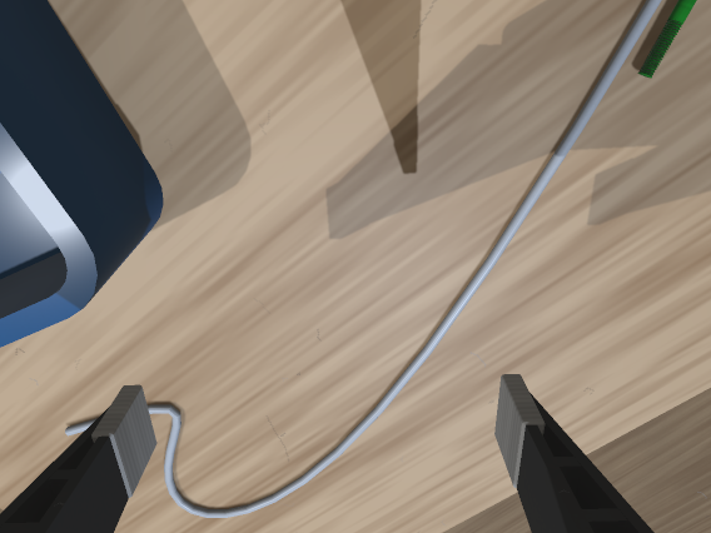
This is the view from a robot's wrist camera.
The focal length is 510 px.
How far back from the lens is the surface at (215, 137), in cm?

Seen from the camera, the surface at (215, 137) lies at a depth of 17.9 centimeters.

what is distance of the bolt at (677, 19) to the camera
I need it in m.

From the viewpoint of this photo, the bolt at (677, 19) is 0.162 meters away.

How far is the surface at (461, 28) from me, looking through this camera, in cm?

From where the picture was taken, the surface at (461, 28) is about 16.7 centimeters away.

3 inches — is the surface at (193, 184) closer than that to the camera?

No

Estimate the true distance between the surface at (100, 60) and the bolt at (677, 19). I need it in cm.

The actual distance between the surface at (100, 60) and the bolt at (677, 19) is close to 18.6 centimeters.

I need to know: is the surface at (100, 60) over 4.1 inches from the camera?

Yes

